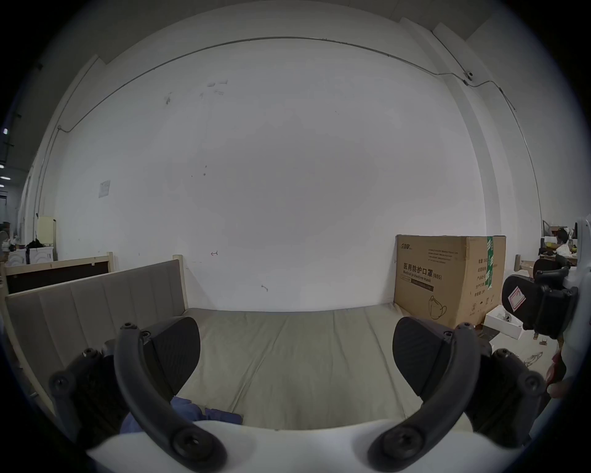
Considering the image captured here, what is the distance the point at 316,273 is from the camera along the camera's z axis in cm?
110.4

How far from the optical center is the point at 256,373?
49.8 cm

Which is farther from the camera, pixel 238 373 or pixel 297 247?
pixel 297 247

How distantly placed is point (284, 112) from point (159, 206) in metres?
1.168

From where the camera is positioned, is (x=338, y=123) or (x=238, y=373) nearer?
(x=238, y=373)

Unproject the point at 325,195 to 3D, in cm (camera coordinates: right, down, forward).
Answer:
(19.4, -26.9, 110.2)

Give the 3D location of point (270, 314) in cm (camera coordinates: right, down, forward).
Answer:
(-16.3, 49.1, 103.3)

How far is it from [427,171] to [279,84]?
1.404m

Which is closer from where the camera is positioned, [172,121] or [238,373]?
[238,373]

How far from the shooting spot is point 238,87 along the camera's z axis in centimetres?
106.0

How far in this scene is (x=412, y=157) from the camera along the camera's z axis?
43.80 inches

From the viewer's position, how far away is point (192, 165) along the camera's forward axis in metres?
1.059

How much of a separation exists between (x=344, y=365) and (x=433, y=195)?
1390 mm

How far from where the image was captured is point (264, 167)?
108.2cm

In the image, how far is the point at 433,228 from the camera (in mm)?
1129

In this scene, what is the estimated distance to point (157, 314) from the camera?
694 millimetres

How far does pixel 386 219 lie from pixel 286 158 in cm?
80.5

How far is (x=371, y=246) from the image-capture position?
1119mm

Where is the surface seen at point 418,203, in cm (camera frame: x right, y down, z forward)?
(94.4, -25.9, 112.2)

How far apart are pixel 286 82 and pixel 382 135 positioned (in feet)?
2.924

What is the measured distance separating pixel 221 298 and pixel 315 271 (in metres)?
0.665
